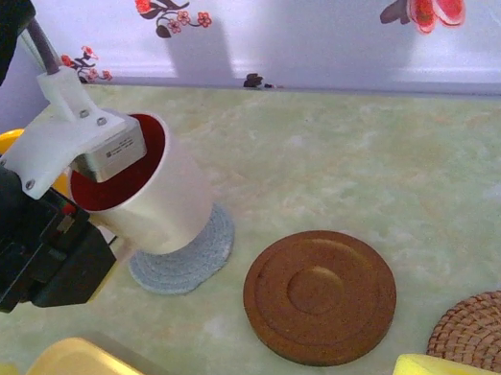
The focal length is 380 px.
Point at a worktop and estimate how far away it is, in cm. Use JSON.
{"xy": [350, 163], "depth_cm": 35.7}
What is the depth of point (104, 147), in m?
0.217
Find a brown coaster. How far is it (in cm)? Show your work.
Position in the image: (320, 295)
Endpoints: (243, 298), (395, 298)
Apparent size = 395 - 243 = 152 px
Actual size ≈ 10.8 cm
Distance from the camera = focal length * actual size / apparent size = 380 * 10.8 / 152 = 27.0 cm
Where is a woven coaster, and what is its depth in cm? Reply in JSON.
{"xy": [472, 331], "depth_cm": 23.4}
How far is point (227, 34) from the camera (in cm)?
47.4
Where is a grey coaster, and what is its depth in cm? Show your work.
Position in the image: (188, 264)
Endpoints: (140, 285), (233, 230)
Apparent size = sqrt((233 - 140)^2 + (285 - 230)^2) = 108 px
Actual size ≈ 9.8 cm
Distance from the camera = focal length * actual size / apparent size = 380 * 9.8 / 108 = 34.5 cm
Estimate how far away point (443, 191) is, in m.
0.308
